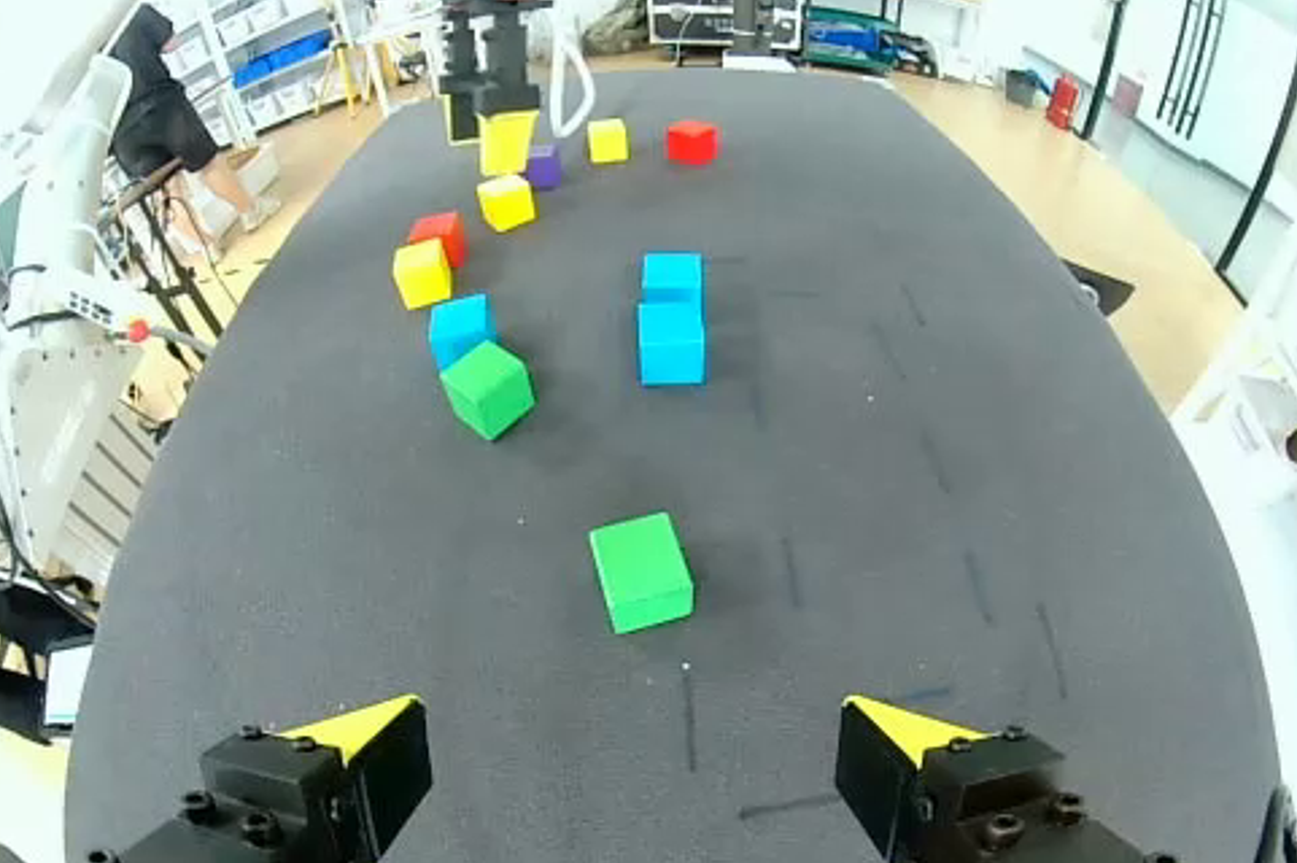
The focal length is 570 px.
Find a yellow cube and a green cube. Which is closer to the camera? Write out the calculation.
Yellow cube: at (416, 268), depth ≈ 30.2 cm
Green cube: at (640, 559), depth ≈ 19.7 cm
Comparison: 19.7 < 30.2
Closer: green cube
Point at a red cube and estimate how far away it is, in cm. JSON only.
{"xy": [694, 141], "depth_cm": 39.6}
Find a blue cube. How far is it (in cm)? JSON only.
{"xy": [459, 330], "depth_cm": 26.5}
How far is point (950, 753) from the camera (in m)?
0.070
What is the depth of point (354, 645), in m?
0.211
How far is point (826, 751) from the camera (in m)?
0.186
